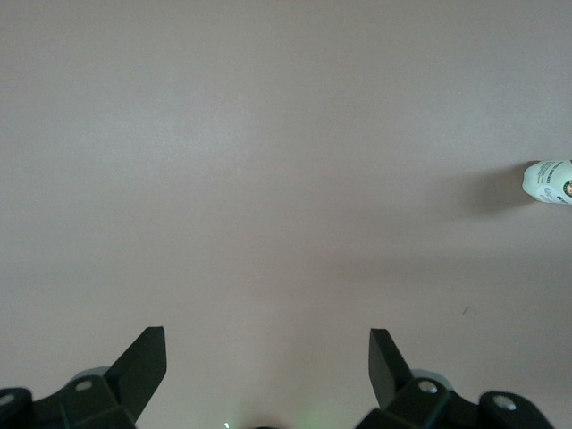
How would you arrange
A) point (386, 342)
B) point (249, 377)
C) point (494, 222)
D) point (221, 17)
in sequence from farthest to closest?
1. point (249, 377)
2. point (494, 222)
3. point (221, 17)
4. point (386, 342)

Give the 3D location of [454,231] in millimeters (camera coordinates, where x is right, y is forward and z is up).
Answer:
(305, 635, -23)

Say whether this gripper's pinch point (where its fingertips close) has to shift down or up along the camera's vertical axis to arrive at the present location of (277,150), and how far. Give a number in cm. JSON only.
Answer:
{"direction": "up", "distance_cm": 18.3}

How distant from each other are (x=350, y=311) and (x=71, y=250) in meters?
0.537

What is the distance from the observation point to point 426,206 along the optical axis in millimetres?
629

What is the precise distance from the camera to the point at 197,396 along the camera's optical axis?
0.686m

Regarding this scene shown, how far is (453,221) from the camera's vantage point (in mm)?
632

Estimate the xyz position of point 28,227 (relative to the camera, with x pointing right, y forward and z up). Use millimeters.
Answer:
(-485, 638, -17)

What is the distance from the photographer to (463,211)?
630mm

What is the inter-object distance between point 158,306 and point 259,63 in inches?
19.00

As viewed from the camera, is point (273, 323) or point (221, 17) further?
point (273, 323)

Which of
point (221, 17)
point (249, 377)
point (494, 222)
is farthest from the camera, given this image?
point (249, 377)

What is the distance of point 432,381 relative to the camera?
10.6cm

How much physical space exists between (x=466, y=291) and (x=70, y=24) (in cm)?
85.5

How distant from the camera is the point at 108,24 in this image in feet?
1.928

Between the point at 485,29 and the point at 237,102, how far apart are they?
0.443 m

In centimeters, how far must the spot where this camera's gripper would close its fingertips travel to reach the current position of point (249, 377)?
57.7

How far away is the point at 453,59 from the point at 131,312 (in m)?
0.744

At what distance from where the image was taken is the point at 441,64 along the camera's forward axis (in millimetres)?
594

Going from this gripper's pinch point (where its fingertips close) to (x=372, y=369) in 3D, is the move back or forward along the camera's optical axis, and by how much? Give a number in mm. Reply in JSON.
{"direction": "back", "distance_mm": 20}

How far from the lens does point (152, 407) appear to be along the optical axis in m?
0.690

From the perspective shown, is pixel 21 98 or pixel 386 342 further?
pixel 21 98

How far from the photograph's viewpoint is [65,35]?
0.591 m

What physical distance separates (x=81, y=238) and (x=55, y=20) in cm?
38.0

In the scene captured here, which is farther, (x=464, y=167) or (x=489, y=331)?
(x=489, y=331)

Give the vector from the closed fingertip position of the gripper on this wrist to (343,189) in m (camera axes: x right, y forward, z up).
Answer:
(0.109, 0.461, 0.113)

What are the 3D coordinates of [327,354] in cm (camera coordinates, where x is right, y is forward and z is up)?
(7.5, 67.1, -26.4)
